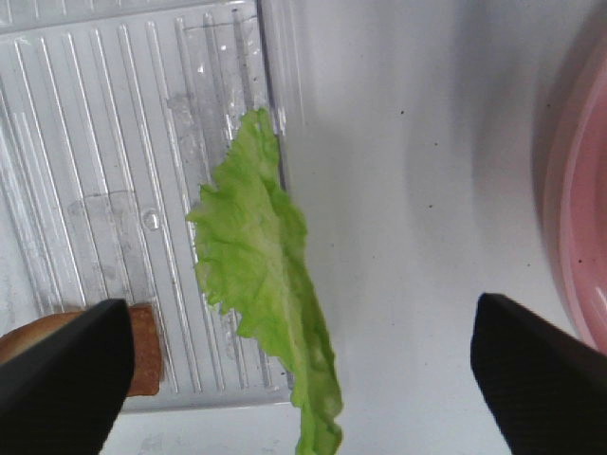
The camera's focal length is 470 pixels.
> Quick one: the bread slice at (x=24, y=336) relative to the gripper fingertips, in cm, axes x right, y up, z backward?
(-11.7, -2.3, -7.8)
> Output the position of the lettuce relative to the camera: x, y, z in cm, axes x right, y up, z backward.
(-2.0, -2.6, -18.4)
